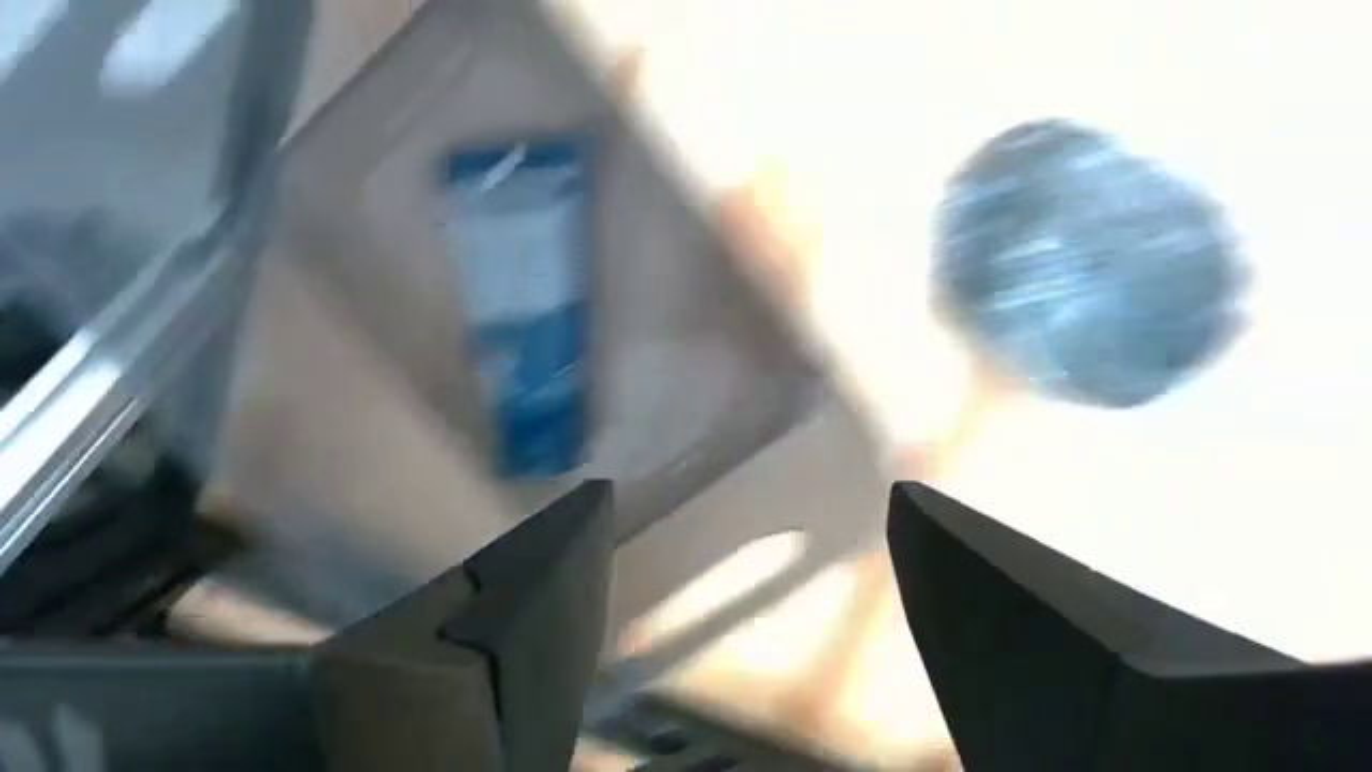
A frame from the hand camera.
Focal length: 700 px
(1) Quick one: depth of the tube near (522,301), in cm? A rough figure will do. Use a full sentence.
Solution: In camera coordinates, the tube near (522,301) has a depth of 22cm.
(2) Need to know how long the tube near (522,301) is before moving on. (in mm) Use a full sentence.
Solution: The physical length of the tube near (522,301) comes to roughly 108mm.
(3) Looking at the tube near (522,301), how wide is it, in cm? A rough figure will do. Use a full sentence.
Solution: A grasp on the tube near (522,301) requires a jaw opening of about 4cm.
